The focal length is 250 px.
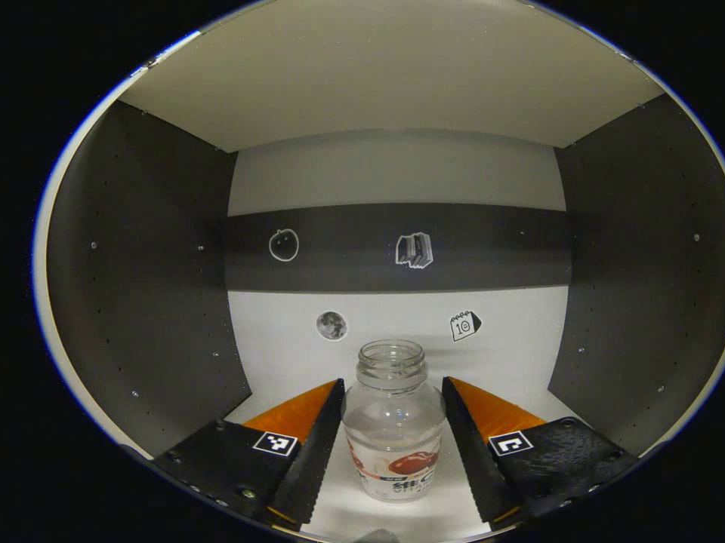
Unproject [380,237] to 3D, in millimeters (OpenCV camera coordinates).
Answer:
(20, -44, 274)

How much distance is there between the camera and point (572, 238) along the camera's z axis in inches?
9.24

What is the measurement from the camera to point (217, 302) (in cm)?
28.7

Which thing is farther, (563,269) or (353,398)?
(563,269)

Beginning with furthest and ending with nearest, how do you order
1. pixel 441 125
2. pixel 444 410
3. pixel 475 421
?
1. pixel 441 125
2. pixel 444 410
3. pixel 475 421

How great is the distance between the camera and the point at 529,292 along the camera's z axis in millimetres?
256

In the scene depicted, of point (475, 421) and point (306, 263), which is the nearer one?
point (475, 421)

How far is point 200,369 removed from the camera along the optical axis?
0.227 m

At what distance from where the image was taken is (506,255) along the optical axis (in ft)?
0.839

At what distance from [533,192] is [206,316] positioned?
46.2 cm

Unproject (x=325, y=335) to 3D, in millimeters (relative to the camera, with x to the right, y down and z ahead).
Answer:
(-49, 91, 295)

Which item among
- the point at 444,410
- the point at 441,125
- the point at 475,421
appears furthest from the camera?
the point at 441,125

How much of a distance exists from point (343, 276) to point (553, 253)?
276 mm

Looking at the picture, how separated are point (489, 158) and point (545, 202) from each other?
10.2 cm

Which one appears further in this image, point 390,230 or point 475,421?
point 390,230

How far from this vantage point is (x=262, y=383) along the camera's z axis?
31.7 cm

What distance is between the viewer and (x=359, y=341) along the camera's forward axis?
0.290 metres

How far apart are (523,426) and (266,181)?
36.7cm

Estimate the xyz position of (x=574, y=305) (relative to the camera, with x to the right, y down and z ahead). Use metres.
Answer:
(0.283, 0.053, 0.230)

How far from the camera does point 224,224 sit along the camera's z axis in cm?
29.8

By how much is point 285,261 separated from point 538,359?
1.262 ft

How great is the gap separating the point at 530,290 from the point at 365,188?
255 millimetres

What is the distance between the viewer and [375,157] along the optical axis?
26.7cm
